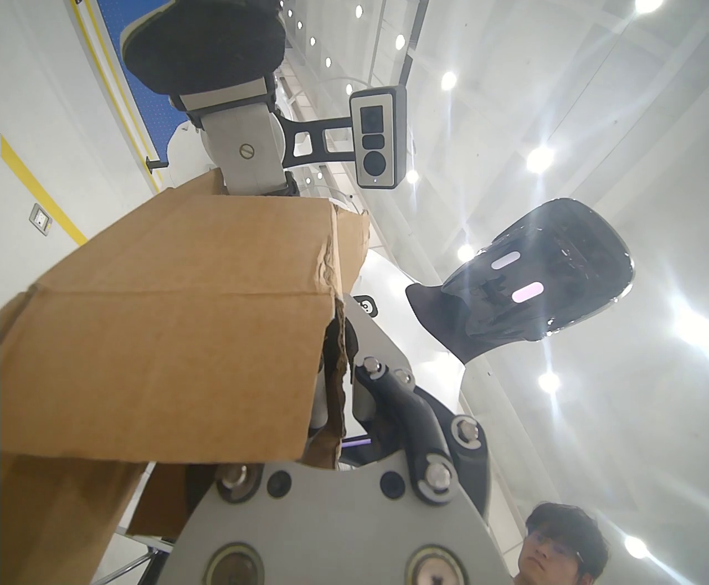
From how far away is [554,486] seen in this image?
3.642m

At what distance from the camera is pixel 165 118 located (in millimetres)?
2457

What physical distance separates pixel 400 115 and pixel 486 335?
0.313 metres

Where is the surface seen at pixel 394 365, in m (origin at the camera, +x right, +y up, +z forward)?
(0.019, -0.024, 0.092)

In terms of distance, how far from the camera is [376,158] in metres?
0.200

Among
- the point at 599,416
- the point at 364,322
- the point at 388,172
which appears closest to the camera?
the point at 364,322

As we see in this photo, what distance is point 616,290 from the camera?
0.901 ft

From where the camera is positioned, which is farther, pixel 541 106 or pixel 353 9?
pixel 353 9

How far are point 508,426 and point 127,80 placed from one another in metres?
6.655

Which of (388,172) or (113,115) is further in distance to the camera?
(113,115)

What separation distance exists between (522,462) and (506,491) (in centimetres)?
68.4

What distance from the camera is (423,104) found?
4.846 metres

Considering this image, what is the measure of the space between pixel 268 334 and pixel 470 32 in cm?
589.6

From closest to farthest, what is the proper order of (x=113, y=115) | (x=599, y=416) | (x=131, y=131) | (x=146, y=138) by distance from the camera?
(x=113, y=115) < (x=131, y=131) < (x=146, y=138) < (x=599, y=416)

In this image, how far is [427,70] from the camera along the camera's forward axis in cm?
450.7

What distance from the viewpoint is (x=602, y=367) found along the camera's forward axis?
296.7 centimetres

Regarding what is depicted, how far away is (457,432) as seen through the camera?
0.073m

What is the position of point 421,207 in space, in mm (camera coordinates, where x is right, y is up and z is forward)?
(1750, 1889, 5558)

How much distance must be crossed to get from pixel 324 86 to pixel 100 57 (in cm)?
592.1

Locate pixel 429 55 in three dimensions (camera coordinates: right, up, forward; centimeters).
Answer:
(159.3, 427.5, 443.5)

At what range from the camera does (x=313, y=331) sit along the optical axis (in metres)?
0.073

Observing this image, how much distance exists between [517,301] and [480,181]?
512.5 centimetres

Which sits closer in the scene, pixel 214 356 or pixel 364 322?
pixel 214 356
